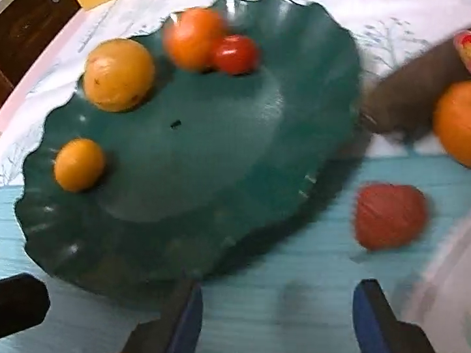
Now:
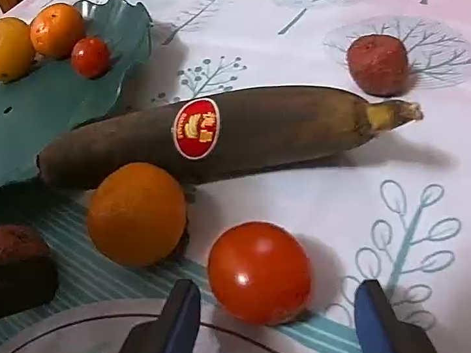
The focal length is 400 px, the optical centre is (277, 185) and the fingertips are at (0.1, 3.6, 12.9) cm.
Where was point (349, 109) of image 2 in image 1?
out of view
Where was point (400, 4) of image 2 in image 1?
out of view
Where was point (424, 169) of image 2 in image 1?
out of view
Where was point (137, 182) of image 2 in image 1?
out of view
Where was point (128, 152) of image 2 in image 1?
[443, 81]
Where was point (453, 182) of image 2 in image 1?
out of view
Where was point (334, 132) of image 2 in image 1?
out of view
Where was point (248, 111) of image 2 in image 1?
out of view
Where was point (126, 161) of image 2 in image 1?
[445, 88]
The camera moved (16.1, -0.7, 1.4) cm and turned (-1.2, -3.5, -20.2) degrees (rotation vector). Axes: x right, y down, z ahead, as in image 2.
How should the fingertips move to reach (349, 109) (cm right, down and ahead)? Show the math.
In image 1: out of view, so can't triangulate
Depth: about 14.4 cm
Right of the camera = (x - centre x) * depth / focal length = (349 - 277) * 14.4 / 400 = 2.6 cm
Down from the camera = (y - centre y) * depth / focal length = (109 - 185) * 14.4 / 400 = -2.7 cm
Offset = (right, down, depth) - fingertips = (2.6, -2.7, 14.4) - (0.1, 3.6, 12.9) = (2.5, -6.3, 1.5) cm
Would closing now pinch that exact spot? no
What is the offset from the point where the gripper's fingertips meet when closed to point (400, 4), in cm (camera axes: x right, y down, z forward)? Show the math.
In image 1: out of view, so can't triangulate
Depth: about 26.4 cm
Right of the camera: about 9.1 cm
Down from the camera: about -13.4 cm
Offset = (right, down, depth) - fingertips = (9.1, -13.4, 26.4) - (0.1, 3.6, 12.9) = (9.0, -17.0, 13.5) cm
Would closing now pinch that exact spot? no
